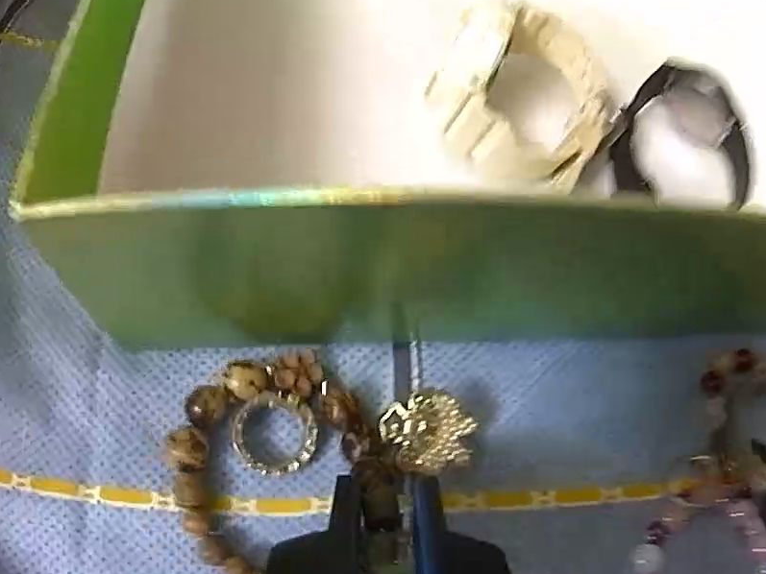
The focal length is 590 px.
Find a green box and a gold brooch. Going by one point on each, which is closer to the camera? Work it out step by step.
Green box: at (374, 263), depth ≈ 11.5 cm
Gold brooch: at (428, 428), depth ≈ 14.4 cm
Compare the depths: 11.5 < 14.4
Closer: green box
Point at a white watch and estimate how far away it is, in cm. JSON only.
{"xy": [497, 30], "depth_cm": 15.5}
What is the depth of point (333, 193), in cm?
9.3
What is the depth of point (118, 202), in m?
0.088
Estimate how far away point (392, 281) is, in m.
0.124
